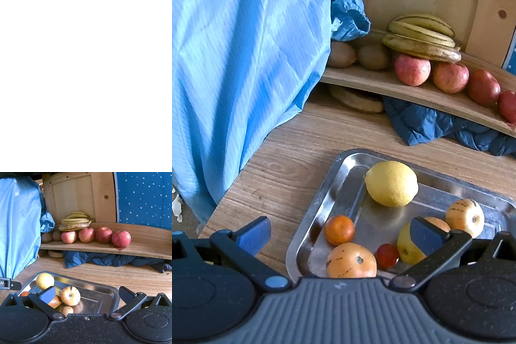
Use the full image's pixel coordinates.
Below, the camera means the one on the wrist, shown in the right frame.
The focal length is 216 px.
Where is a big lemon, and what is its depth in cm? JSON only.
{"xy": [391, 183], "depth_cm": 22.6}
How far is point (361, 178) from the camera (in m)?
0.284
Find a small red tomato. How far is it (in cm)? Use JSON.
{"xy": [387, 254], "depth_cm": 20.1}
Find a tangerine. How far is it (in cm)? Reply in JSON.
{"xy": [339, 229], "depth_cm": 21.0}
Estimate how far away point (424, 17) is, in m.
0.285
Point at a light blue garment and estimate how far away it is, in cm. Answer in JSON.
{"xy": [206, 64], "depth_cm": 19.2}
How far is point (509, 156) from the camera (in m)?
0.335
